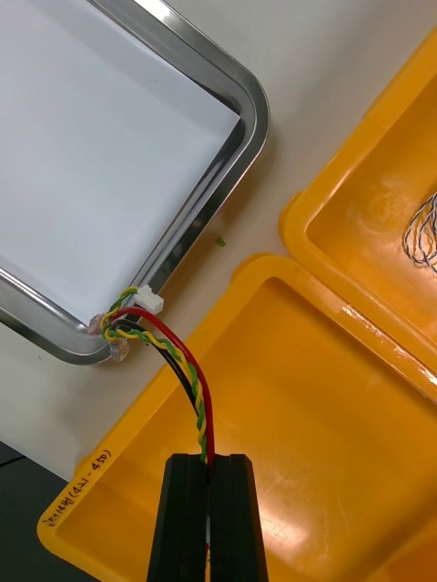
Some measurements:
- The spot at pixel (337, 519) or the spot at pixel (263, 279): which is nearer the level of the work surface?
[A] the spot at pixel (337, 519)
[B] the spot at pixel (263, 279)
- A
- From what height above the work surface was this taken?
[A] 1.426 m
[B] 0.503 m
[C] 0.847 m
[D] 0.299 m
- D
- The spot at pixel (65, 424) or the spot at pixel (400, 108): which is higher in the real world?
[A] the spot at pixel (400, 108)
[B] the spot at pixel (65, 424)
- A
